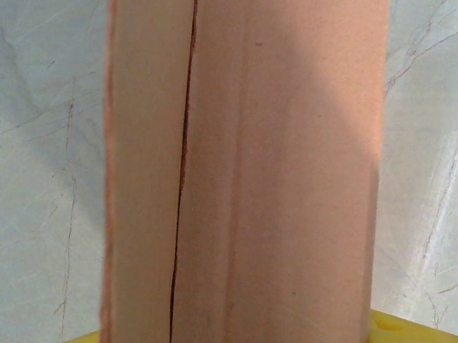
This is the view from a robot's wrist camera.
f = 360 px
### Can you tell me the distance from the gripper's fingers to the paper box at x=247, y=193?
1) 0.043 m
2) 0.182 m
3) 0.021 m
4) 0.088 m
1

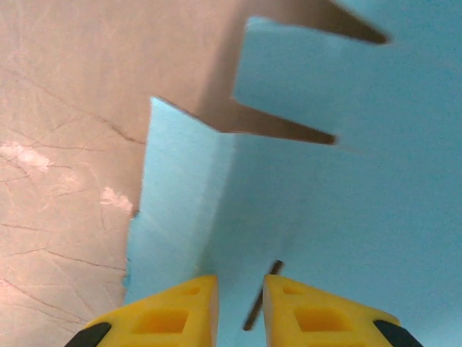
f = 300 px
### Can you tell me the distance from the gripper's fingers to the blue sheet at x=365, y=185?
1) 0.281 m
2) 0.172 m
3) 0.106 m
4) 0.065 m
4

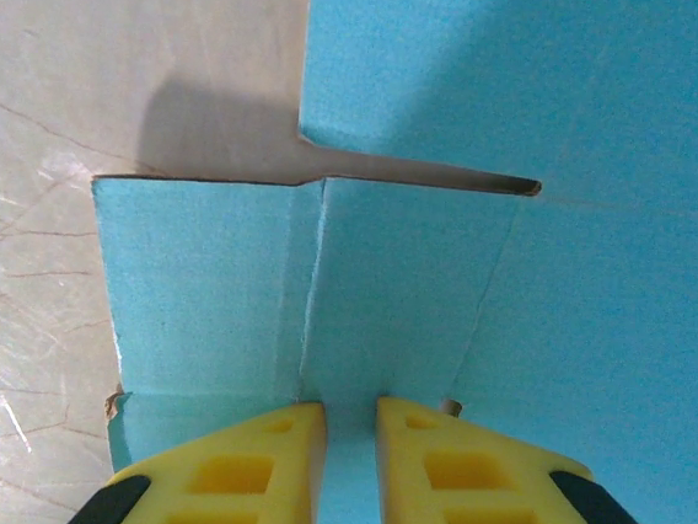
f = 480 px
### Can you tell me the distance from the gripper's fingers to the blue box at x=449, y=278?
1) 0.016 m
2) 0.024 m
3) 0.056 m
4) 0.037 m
4

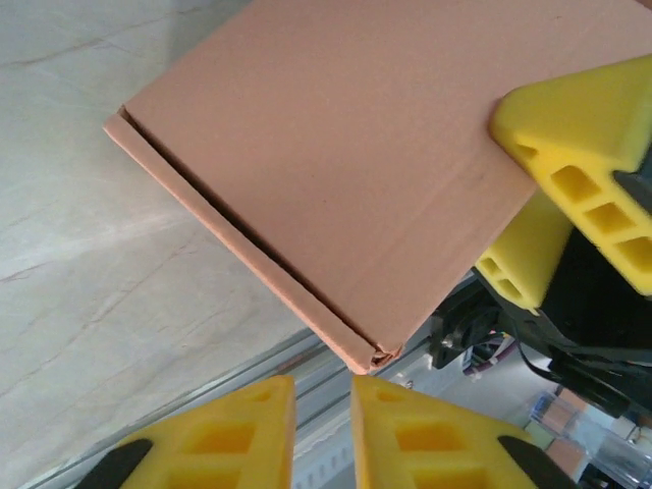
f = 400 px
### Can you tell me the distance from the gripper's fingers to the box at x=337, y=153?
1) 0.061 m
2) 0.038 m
1

